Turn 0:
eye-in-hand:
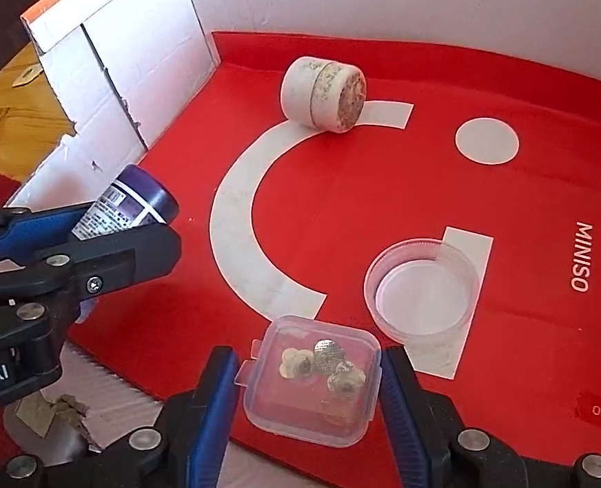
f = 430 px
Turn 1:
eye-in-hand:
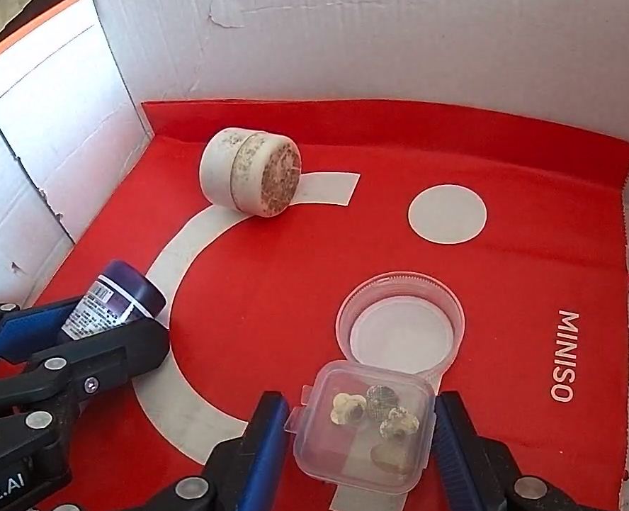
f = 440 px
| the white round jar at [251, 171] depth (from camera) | 16.6 cm |
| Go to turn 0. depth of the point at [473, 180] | 17.9 cm |
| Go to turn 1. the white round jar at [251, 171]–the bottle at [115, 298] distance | 6.9 cm |
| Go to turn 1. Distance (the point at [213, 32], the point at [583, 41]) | 16.1 cm |
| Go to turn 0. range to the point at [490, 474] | 6.0 cm |
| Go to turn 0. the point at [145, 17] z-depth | 20.7 cm |
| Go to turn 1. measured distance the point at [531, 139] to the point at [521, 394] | 10.7 cm |
